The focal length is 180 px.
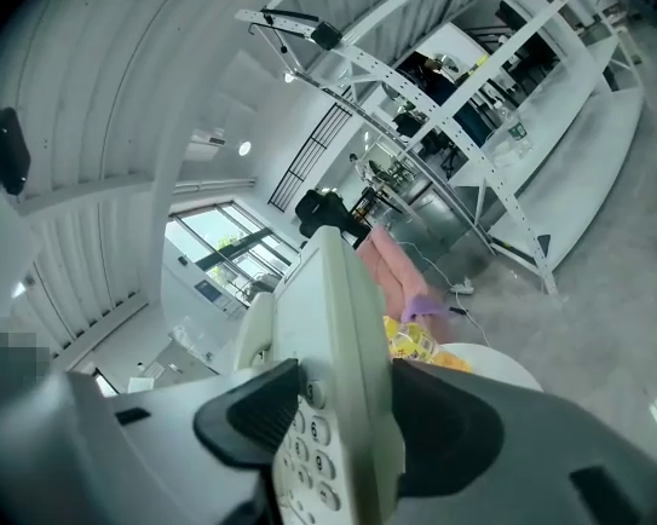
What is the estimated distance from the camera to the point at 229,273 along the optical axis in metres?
4.026

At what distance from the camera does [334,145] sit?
5802mm

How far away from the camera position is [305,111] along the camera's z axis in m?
5.266

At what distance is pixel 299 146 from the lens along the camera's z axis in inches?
230.60

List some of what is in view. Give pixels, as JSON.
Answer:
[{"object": "telephone", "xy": [340, 330]}, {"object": "keypad", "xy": [311, 457]}]

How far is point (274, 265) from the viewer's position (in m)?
5.250

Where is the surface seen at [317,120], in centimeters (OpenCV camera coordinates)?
(-43.2, -483.9, 538.5)

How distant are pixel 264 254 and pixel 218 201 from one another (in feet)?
8.186

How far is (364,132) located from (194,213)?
19.849 ft

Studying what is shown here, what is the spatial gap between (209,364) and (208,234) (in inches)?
146.97

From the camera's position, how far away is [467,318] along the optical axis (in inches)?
37.21

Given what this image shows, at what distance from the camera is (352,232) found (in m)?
1.719

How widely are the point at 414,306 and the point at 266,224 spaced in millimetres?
6241

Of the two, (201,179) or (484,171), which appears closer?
(484,171)

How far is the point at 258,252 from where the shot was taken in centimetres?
529.8

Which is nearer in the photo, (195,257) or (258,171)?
(195,257)

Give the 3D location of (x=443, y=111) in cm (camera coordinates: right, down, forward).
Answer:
(35.4, -48.6, 42.3)

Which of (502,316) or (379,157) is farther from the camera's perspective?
(379,157)
